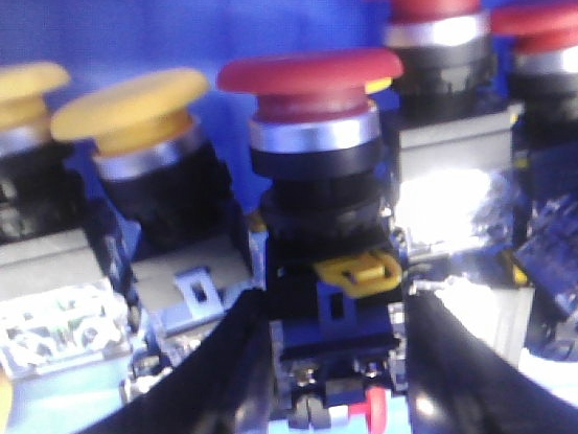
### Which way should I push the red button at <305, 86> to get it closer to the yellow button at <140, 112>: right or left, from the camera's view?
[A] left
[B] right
A

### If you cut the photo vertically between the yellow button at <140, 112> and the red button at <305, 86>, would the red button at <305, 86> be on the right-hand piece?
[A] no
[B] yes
B

